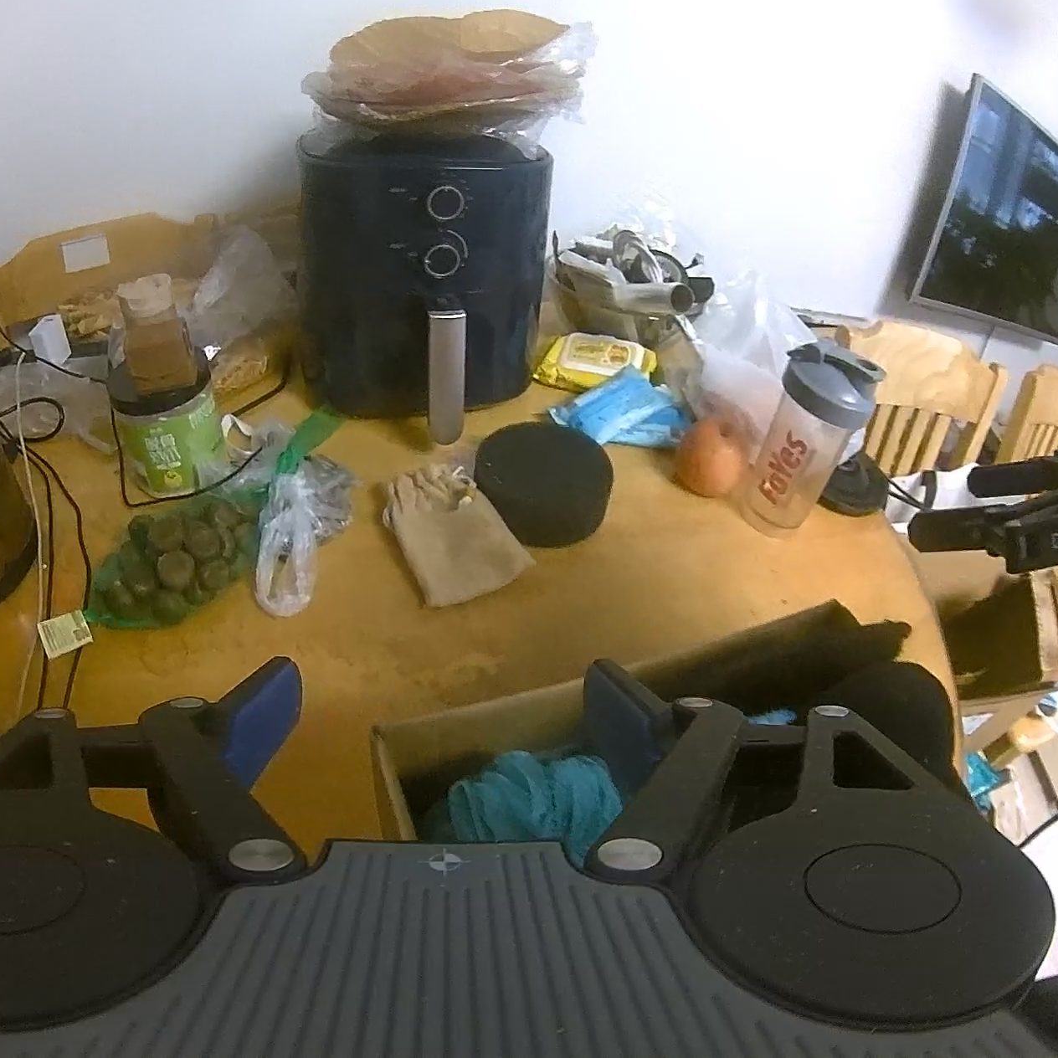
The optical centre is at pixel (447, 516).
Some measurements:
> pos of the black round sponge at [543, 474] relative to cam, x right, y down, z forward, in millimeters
(85, -44, 521)
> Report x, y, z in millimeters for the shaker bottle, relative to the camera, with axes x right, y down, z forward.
(310, -102, 426)
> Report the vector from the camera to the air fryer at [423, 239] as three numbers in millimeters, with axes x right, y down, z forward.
(-17, -240, 484)
